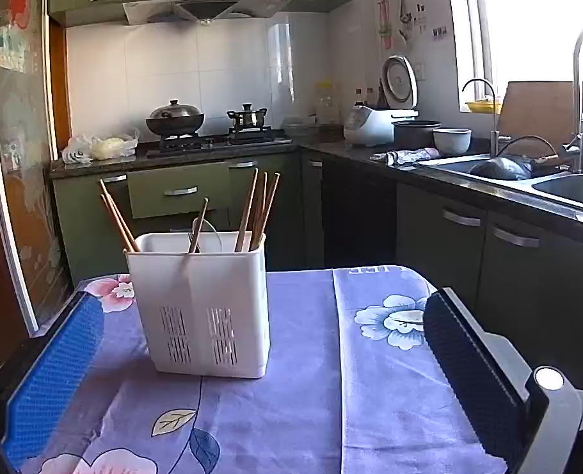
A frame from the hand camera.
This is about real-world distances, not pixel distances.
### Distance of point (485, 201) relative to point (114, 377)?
31.6 inches

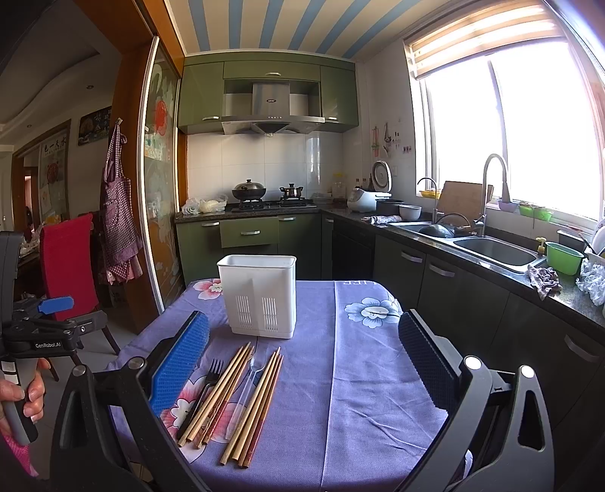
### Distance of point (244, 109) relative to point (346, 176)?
53.1 inches

